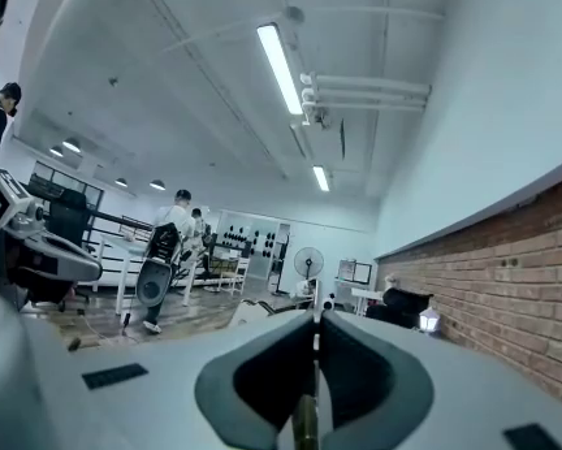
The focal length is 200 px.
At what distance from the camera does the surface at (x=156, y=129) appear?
~4.53 m.
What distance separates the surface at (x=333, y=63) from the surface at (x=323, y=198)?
~3.71 m.
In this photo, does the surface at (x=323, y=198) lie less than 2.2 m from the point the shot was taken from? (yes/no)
No.
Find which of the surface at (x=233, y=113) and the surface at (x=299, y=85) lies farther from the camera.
The surface at (x=233, y=113).
